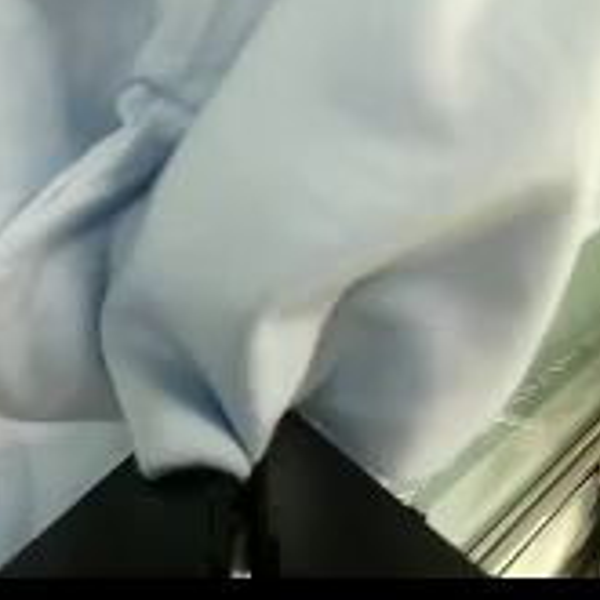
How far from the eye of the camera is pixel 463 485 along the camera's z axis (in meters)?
0.392

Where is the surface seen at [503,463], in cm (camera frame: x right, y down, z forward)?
(9.7, 7.8, 42.4)

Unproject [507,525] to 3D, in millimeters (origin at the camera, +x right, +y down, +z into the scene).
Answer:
(103, 113, 443)

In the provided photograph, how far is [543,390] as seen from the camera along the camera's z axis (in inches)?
17.38

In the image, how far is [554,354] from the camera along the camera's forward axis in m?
0.437

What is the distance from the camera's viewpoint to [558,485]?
47.7 cm

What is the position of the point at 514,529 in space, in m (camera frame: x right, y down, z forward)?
(0.108, 0.116, 0.450)

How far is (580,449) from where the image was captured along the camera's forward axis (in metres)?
0.500

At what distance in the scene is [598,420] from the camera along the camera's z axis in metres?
0.519

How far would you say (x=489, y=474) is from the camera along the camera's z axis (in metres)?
0.412

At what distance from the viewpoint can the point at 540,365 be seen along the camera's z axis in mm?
425

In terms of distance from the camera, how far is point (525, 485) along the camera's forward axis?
45.5cm
